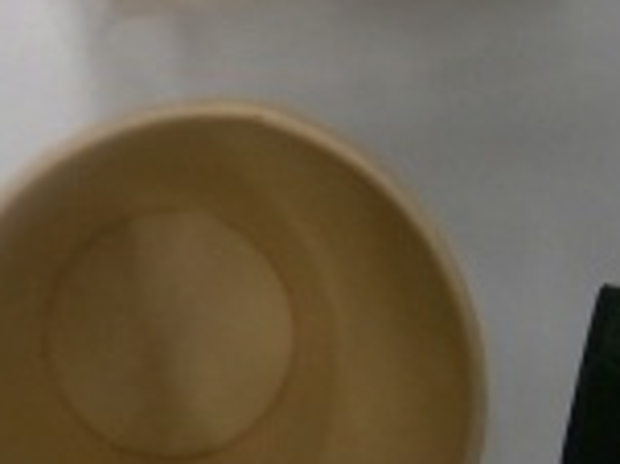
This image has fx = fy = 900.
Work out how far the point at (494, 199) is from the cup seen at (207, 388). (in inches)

My estimate is 2.9 inches.

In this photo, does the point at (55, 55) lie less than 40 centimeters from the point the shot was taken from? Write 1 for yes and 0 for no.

1

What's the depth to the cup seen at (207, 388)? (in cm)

It's 19.2 centimeters away.

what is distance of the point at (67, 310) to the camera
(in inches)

Roughly 7.3 inches.

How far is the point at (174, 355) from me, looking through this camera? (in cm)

Roughly 19.1 centimeters from the viewpoint.

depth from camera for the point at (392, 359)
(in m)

Roughly 0.146 meters from the viewpoint.

